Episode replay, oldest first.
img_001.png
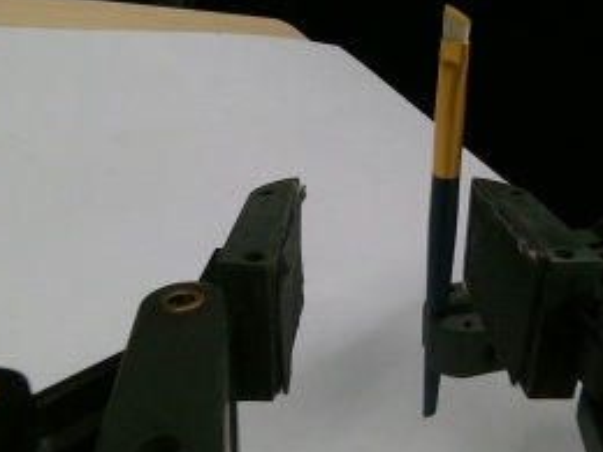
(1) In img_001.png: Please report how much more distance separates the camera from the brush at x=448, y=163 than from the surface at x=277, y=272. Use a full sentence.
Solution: The depth of the brush at x=448, y=163 minus the depth of the surface at x=277, y=272 comes out to 4.7 centimeters.
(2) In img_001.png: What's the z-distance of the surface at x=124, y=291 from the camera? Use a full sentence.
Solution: The z-distance from the camera to the surface at x=124, y=291 is 25.4 centimeters.
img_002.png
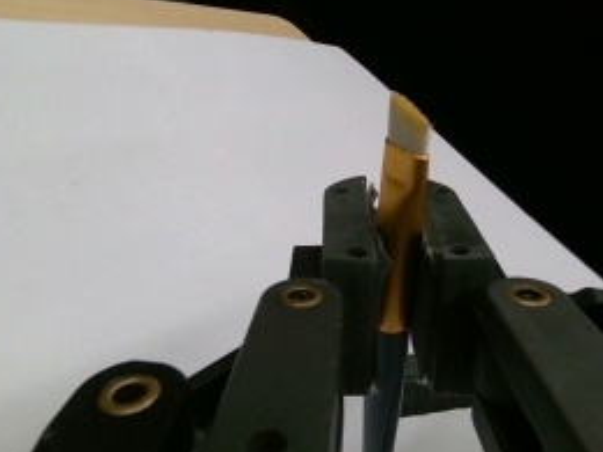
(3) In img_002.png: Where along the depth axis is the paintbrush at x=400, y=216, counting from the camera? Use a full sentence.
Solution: The paintbrush at x=400, y=216 sits 9.1 centimeters from the camera.
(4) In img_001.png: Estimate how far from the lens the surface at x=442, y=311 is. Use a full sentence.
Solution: The depth of the surface at x=442, y=311 is 15.7 centimeters.
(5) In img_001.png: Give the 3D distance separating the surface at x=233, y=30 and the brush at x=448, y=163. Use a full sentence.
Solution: distance from the surface at x=233, y=30 to the brush at x=448, y=163 is roughly 52.7 centimeters
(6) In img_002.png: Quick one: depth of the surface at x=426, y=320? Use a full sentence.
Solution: The camera sees the surface at x=426, y=320 at a depth of 8.7 centimeters.
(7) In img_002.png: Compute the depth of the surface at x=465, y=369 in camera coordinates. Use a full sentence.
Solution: Seen from the camera, the surface at x=465, y=369 lies at a depth of 8.5 centimeters.
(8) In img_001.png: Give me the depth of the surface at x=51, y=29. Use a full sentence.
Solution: The surface at x=51, y=29 has a depth from the camera of 40.5 centimeters.
